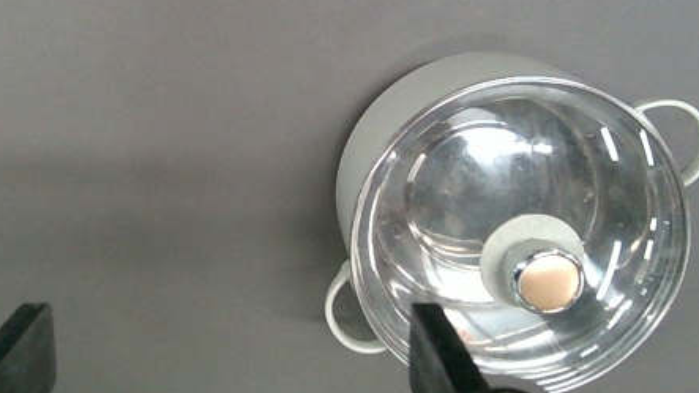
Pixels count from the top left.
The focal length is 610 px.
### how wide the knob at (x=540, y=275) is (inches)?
1.7 in, roughly.

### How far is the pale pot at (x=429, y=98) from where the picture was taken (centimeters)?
The depth is 43.8 cm.

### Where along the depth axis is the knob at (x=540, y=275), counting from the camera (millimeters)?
The camera is 380 mm from the knob at (x=540, y=275).

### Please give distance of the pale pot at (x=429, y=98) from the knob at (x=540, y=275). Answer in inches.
Just about 5.4 in.

